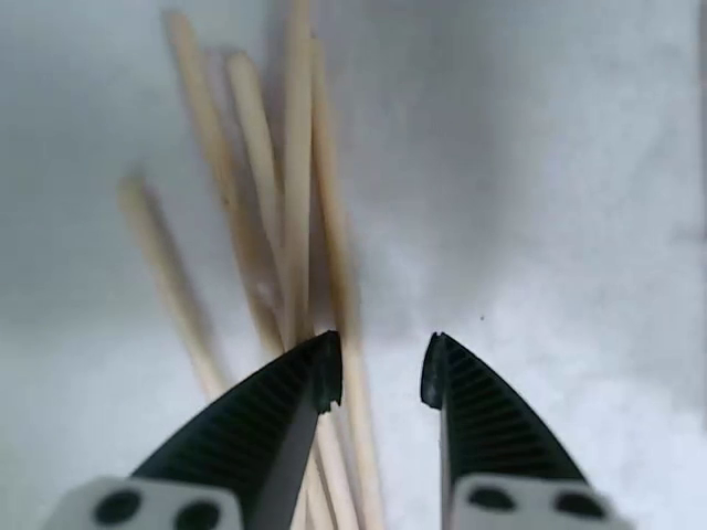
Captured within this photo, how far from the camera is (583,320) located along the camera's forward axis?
5.59 inches

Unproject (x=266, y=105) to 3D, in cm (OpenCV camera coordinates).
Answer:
(-2.3, -3.8, 12.0)

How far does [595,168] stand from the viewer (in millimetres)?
130

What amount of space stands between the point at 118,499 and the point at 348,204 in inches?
3.15

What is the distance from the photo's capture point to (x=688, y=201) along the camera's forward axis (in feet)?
0.44

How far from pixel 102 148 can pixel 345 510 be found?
0.12 meters

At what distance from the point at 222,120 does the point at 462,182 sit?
61mm

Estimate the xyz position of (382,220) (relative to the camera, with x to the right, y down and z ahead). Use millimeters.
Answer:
(5, -12, 129)

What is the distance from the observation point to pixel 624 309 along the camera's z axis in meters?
0.14

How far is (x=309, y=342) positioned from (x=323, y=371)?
12 millimetres

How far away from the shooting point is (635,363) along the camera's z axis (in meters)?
0.15

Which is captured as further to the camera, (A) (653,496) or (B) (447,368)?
(A) (653,496)

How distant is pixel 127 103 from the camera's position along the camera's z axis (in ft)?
0.38

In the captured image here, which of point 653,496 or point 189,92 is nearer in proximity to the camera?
point 189,92

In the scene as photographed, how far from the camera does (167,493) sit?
0.249 ft

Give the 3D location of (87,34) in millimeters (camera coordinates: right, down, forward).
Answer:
(-62, -52, 112)

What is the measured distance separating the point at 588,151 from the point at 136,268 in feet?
0.39

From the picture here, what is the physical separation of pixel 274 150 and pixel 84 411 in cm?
8.8

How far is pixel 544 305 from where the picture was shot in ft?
0.46

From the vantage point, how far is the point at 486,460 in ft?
0.28
